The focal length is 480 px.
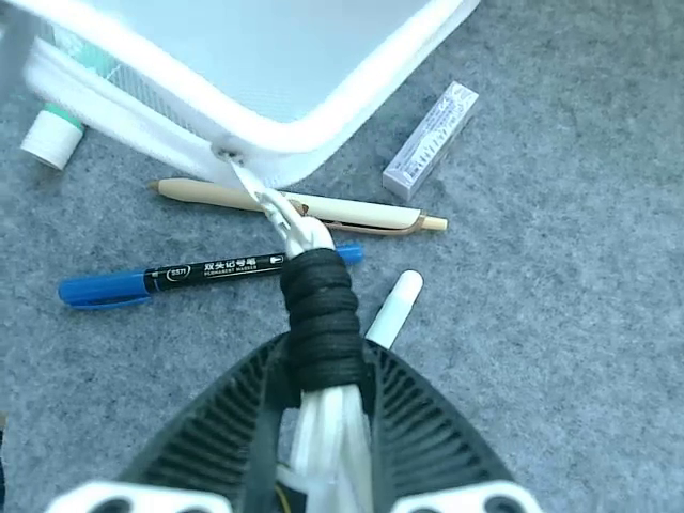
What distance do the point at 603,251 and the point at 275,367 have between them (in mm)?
183

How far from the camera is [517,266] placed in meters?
0.229

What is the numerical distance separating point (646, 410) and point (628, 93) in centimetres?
15.7

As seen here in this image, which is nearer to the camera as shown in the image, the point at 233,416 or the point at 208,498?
the point at 208,498

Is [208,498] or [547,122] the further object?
[547,122]

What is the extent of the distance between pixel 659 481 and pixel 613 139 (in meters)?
0.160

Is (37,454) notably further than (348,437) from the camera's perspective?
Yes

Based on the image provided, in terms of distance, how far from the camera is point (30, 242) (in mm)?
237

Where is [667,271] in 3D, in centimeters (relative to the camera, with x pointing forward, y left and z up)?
(22.8, -14.7, -0.7)

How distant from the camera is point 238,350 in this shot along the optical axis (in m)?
0.223

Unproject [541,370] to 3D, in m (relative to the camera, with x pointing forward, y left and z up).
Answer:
(0.218, -0.084, -0.051)

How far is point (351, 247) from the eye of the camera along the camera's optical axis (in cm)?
22.5

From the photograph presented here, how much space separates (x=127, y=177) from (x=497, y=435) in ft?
0.706

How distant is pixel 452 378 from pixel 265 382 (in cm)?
13.1

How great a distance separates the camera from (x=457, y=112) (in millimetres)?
232

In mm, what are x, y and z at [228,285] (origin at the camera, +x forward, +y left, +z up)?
(230, 60, -14)

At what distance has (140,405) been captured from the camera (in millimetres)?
218

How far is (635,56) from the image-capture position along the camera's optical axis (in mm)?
255

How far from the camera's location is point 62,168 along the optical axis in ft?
0.791

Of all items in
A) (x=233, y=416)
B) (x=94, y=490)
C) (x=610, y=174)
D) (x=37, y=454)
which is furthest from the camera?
(x=610, y=174)

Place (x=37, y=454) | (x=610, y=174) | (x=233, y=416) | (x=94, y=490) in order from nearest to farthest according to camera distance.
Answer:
1. (x=94, y=490)
2. (x=233, y=416)
3. (x=37, y=454)
4. (x=610, y=174)

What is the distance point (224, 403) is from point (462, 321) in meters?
0.148

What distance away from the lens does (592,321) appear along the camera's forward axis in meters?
0.222
